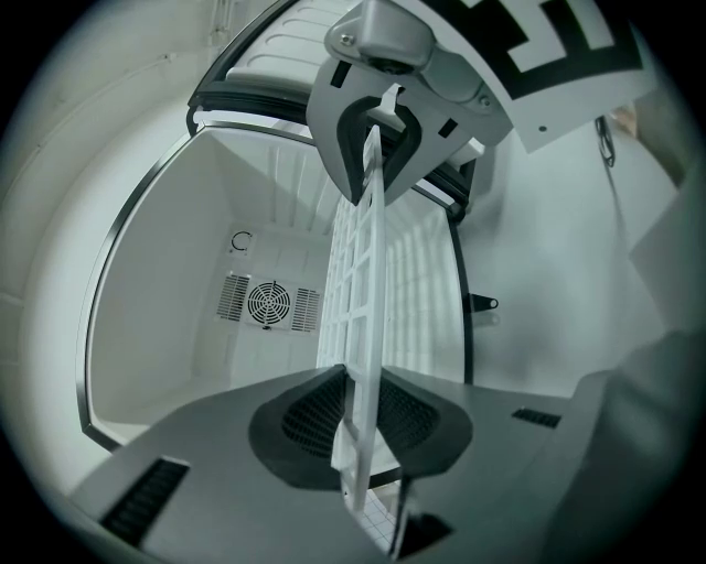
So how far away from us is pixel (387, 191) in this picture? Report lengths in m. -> Approx. 0.113 meters
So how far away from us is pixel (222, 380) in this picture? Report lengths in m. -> Approx. 0.224 meters
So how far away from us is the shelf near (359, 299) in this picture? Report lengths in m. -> Approx. 0.114 meters
